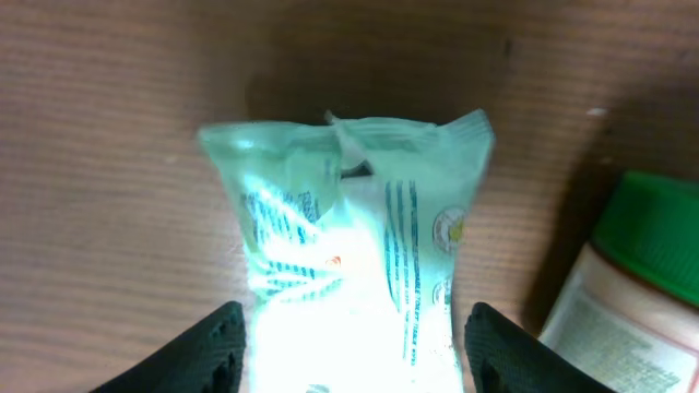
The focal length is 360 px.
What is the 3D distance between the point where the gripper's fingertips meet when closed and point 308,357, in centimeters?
4.1

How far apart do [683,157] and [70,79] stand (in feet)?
0.68

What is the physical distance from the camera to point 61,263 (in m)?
0.14

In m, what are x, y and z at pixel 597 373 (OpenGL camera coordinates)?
(0.071, -0.051, -0.101)

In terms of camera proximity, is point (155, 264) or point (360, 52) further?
point (155, 264)

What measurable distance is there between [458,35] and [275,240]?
8.3 cm

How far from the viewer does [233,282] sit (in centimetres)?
13.8

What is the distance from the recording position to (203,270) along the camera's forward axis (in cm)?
13.6

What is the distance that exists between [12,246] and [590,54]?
0.21m

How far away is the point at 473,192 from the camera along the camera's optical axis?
12.3 centimetres

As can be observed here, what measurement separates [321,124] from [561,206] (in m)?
0.09

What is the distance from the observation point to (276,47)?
0.358ft

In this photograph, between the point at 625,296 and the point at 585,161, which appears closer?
the point at 625,296

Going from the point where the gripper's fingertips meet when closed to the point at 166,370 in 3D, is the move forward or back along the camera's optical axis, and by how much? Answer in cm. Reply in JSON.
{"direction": "back", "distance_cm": 3.3}

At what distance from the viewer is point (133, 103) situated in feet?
0.38

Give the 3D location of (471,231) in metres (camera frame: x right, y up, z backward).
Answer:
(0.044, -0.013, -0.131)

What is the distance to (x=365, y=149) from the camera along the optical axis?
98mm

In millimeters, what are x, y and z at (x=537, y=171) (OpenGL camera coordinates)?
(65, 9, -123)

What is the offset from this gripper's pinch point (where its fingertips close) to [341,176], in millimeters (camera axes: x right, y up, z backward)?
(-2, 39, -1)

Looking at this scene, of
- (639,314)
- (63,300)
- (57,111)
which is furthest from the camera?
(63,300)

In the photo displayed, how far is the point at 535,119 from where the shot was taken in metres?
0.12

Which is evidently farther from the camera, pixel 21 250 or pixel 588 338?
pixel 21 250

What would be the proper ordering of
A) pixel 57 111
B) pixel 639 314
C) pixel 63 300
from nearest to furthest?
1. pixel 639 314
2. pixel 57 111
3. pixel 63 300

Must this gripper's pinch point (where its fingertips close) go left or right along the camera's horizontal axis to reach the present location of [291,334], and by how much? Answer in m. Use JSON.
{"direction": "left", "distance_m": 0.020}

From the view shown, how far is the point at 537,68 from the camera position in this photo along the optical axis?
11.1 cm

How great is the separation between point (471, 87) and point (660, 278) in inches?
2.84

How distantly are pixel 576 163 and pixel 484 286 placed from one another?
0.184ft
